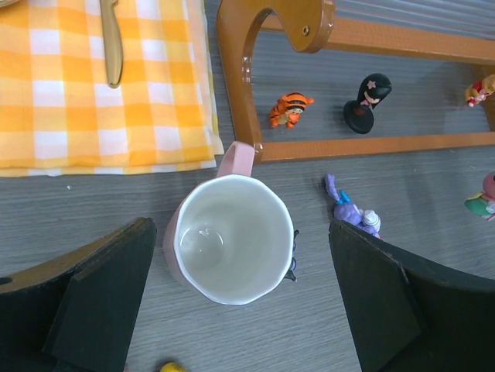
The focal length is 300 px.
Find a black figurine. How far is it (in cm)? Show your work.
Pixel: (375, 88)
Edges: (352, 129), (380, 74)
Apparent size = sqrt((380 - 352)**2 + (129 - 74)**2) = 62 px
Physical size ~ 6.9 cm
Depth = focal length * physical size / apparent size = 300 * 6.9 / 62 = 33.4 cm
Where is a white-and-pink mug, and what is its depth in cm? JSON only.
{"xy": [229, 238], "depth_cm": 28.3}
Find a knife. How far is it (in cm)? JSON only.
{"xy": [112, 40], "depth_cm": 30.6}
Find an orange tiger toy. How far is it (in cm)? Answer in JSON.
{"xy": [291, 105], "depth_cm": 29.9}
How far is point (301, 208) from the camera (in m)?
0.346
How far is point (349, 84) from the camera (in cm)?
41.4
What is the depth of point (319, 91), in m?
0.391
